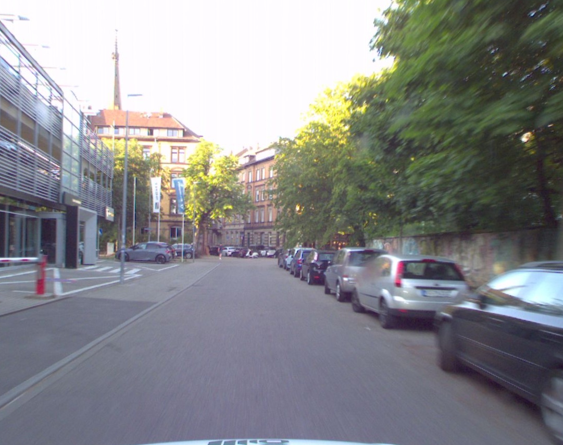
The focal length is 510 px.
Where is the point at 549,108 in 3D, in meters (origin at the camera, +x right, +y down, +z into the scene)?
(3.91, -1.64, 7.95)

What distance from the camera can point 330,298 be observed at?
1549cm

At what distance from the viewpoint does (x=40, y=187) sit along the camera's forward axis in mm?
22259

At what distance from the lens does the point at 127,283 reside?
1933 cm

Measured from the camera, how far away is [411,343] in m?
8.34

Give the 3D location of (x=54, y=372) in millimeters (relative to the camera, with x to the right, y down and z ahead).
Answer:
(-2790, 1803, 5870)

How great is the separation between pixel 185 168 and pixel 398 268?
50107mm

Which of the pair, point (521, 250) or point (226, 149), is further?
point (226, 149)

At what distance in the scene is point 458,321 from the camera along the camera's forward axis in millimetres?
6222

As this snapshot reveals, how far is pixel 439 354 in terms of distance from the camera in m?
6.46

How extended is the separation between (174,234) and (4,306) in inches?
2505

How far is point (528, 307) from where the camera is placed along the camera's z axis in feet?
16.1

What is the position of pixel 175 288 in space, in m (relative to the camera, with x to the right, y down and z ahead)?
(-4.02, 2.42, 18.31)

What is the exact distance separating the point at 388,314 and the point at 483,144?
151 inches

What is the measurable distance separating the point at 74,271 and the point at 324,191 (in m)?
17.1

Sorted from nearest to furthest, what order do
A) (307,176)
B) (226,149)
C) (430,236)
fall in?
(430,236)
(307,176)
(226,149)

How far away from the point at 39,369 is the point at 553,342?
5.56 m

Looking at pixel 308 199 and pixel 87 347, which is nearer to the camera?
pixel 87 347

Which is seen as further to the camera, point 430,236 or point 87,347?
point 430,236

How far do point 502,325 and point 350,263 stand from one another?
9637 mm

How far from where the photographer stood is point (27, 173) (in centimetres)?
2062

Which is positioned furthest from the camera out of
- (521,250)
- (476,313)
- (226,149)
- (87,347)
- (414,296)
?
(226,149)

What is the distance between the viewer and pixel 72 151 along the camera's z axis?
87.3 feet
